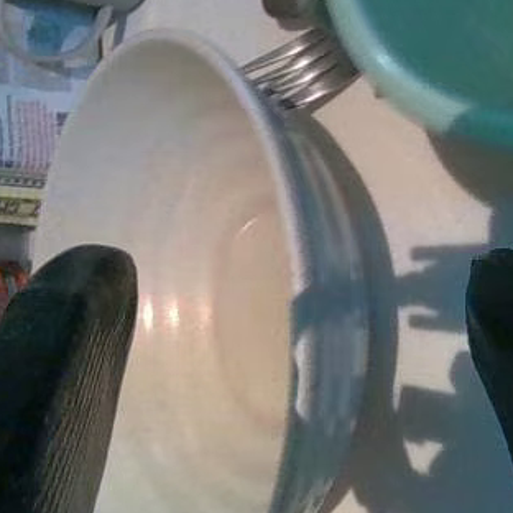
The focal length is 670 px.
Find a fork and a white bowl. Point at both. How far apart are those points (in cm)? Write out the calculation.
Fork: at (308, 69), depth ≈ 22.0 cm
White bowl: at (176, 168), depth ≈ 23.3 cm
Offset in the image plane ≈ 5.4 cm
Depth offset = 23.3 − 22.0 = 1.3 cm
Distance = √(offset in the image plane² + depth offset²) = √(5.4² + 1.3²) = 5.6 cm
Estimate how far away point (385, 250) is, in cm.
19.6
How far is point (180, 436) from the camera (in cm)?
23.5
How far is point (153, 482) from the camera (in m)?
0.221
